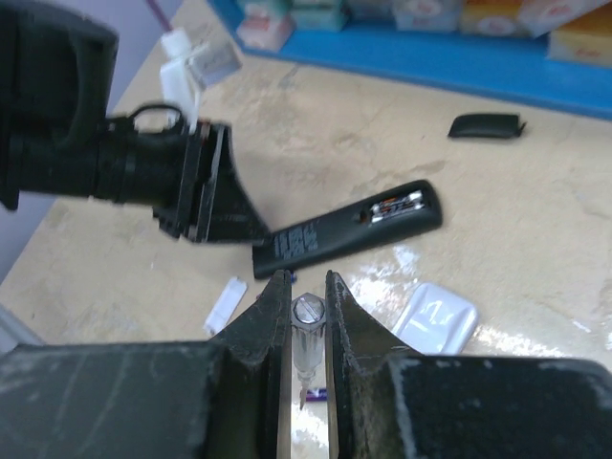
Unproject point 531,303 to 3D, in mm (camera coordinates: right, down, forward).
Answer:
(158, 49, 270)

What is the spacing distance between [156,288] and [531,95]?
0.425 m

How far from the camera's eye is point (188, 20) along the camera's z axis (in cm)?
65.8

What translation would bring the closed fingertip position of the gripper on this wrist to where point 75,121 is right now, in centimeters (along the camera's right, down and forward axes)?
(-14.7, -8.9, 8.3)

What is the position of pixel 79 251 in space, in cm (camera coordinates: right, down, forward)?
(-32.6, 2.2, 51.9)

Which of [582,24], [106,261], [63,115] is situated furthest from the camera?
[106,261]

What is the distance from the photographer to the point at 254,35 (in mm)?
490

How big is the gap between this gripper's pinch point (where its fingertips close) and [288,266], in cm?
20.6

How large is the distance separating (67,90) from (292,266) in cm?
21.6

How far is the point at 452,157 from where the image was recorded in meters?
0.342

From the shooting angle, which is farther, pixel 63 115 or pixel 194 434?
pixel 63 115

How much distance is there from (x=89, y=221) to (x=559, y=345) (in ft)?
1.885

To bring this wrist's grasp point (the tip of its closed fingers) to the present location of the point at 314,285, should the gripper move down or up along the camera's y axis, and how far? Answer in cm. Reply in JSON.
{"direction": "down", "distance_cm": 2.8}

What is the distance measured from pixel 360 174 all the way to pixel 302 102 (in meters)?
0.139

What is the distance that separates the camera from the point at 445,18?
364 mm

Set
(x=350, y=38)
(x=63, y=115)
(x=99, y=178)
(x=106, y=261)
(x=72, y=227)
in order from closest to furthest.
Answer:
(x=63, y=115)
(x=99, y=178)
(x=350, y=38)
(x=106, y=261)
(x=72, y=227)

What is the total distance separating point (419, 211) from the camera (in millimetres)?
312

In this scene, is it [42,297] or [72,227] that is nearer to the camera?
[42,297]

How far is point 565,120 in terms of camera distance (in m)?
0.312

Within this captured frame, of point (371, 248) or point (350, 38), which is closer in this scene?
point (371, 248)

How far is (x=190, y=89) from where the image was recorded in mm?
275

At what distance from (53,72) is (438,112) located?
31.4cm

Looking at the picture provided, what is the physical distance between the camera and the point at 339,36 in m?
0.453

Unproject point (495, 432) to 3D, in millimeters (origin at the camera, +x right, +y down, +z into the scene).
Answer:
(15, 16, 30)

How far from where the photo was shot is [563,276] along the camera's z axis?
0.878ft

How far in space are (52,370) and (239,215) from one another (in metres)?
0.304

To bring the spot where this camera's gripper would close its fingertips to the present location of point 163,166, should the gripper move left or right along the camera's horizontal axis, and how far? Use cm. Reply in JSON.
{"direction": "left", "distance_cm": 11.1}
